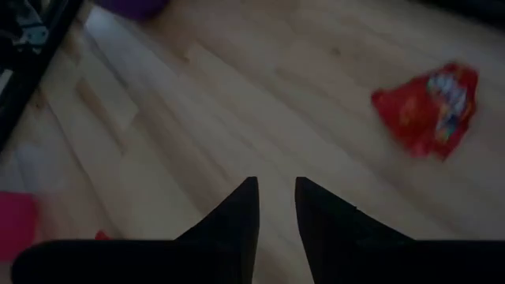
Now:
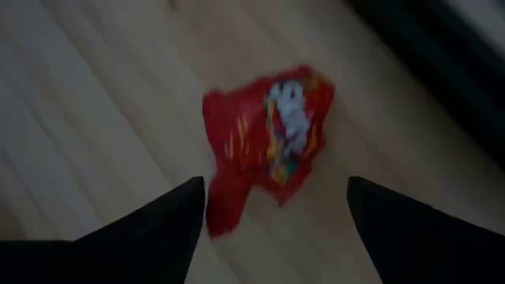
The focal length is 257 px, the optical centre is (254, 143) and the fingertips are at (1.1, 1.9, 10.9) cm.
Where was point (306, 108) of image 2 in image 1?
[459, 86]
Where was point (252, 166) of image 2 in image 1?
[424, 126]
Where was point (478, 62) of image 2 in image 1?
out of view
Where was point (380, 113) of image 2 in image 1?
out of view
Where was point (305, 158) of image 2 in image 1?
[464, 119]
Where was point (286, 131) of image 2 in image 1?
[448, 101]
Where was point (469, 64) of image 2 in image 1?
out of view
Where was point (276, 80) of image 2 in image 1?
[429, 75]
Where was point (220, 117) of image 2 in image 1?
[389, 103]
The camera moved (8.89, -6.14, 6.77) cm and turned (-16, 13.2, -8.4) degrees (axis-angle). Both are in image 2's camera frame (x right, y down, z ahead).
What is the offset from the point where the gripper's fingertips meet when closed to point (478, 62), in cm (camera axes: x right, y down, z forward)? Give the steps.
Match in image 1: out of view, so can't triangulate
Depth by eye ≈ 10.5 cm
Right of the camera = (x - centre x) · depth / focal length = (478 - 254) · 10.5 / 257 = 9.2 cm
Down from the camera = (y - centre y) · depth / focal length = (62 - 143) · 10.5 / 257 = -3.3 cm
Offset = (right, down, depth) - fingertips = (9.2, -3.3, 10.5) - (1.1, 1.9, 10.9) = (8.1, -5.2, -0.4) cm
Between the fingers? no
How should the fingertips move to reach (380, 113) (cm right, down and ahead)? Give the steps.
Match in image 1: out of view, so can't triangulate
Depth by eye ≈ 12.1 cm
Right of the camera = (x - centre x) · depth / focal length = (380 - 254) · 12.1 / 257 = 5.9 cm
Down from the camera = (y - centre y) · depth / focal length = (113 - 143) · 12.1 / 257 = -1.4 cm
Offset = (right, down, depth) - fingertips = (5.9, -1.4, 12.1) - (1.1, 1.9, 10.9) = (4.8, -3.3, 1.2) cm
Between the fingers? no
